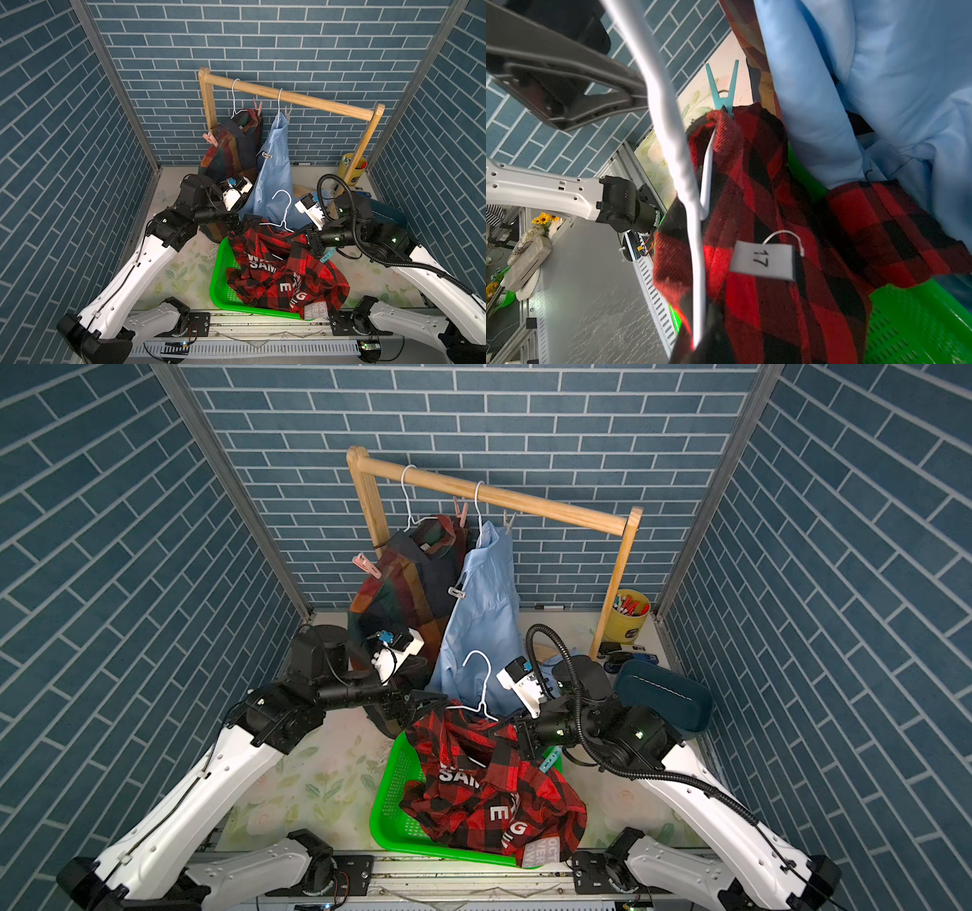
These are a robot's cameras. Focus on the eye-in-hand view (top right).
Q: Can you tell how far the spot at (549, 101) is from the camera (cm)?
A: Approximately 12.8 centimeters.
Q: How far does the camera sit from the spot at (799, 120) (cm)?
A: Roughly 19.8 centimeters.
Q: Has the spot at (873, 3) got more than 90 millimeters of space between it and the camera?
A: yep
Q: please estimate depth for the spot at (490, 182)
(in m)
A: I'd estimate 0.295 meters.
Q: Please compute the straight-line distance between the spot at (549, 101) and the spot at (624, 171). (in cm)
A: Roughly 54.9 centimeters in a straight line.
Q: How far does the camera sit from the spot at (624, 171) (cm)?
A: About 64.2 centimeters from the camera.
